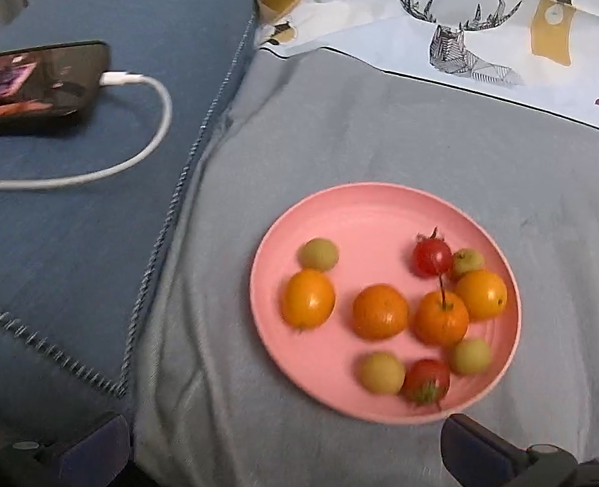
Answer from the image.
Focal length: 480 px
Of the spot at pixel 396,390 and the spot at pixel 456,130, the one in front from the camera's view is the spot at pixel 396,390.
Along the camera's viewing axis, the spot at pixel 213,102 is 43.7 centimeters out.
The distance from the camera to the spot at pixel 485,41 minus the distance to the spot at pixel 318,154 comes out to 14.5 centimeters.
Along the camera's viewing axis, the spot at pixel 316,360 is 32.0 centimeters out.
The camera sees the spot at pixel 122,230 at a depth of 27.7 centimeters.
